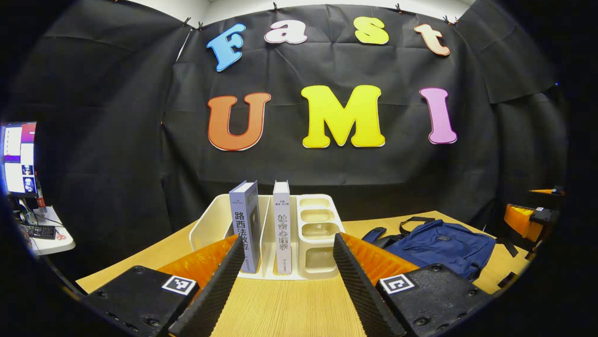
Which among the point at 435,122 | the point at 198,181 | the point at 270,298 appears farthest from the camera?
the point at 198,181

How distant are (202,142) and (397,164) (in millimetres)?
860

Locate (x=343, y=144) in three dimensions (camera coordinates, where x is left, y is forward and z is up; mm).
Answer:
(-176, 726, 107)

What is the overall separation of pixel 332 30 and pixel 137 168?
121.2 centimetres

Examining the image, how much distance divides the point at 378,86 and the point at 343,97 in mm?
174

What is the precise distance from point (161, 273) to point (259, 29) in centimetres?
114.0

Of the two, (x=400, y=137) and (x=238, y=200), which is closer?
(x=238, y=200)

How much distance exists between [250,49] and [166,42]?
560 mm

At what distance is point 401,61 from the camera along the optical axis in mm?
660

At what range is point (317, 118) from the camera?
0.730m

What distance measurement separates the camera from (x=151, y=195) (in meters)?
0.696

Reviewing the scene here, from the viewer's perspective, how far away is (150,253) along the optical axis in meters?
0.358

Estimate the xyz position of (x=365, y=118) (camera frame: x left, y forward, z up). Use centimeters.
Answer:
(-27.3, 71.0, 22.9)

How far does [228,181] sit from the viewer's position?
77.0cm

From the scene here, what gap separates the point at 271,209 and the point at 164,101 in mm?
841

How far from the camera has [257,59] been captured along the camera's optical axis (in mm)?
755

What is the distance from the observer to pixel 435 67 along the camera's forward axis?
2.021 feet

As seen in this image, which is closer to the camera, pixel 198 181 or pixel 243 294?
pixel 243 294

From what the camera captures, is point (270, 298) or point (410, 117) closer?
point (270, 298)

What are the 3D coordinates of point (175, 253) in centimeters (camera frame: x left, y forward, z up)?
(34.3, 40.0, -28.2)

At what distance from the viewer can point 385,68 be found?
0.682 m

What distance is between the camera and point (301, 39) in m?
0.718

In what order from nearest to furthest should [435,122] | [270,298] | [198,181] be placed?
[270,298], [435,122], [198,181]
